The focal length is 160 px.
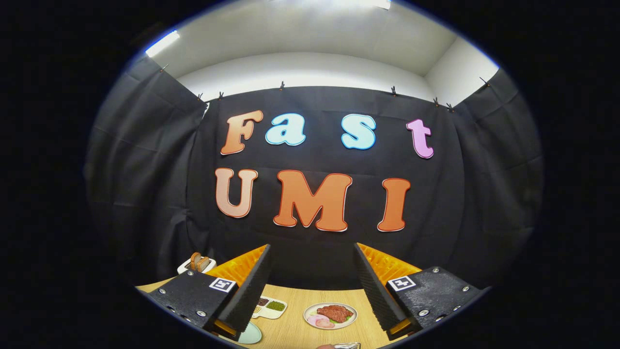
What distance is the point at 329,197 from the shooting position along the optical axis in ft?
2.501

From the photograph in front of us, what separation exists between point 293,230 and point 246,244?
1.050 ft

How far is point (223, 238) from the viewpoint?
0.827m

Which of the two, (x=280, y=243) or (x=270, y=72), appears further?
(x=270, y=72)

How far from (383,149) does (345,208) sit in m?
0.405

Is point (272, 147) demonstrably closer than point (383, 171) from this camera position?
No

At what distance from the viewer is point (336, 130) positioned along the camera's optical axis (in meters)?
0.800

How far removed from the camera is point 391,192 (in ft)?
2.432

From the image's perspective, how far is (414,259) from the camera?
27.10 inches

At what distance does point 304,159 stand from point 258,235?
533mm

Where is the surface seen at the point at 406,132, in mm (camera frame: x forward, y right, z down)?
(764, 537, -318)

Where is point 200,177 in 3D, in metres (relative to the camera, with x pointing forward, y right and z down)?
(0.848, -0.741, -0.026)

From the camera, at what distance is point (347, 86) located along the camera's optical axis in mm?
889

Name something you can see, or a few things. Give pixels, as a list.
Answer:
- tabletop [295, 325]

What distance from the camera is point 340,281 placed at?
0.711 meters

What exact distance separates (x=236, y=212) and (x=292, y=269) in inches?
19.11

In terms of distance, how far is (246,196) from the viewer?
31.85 inches

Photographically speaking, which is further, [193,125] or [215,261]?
[193,125]
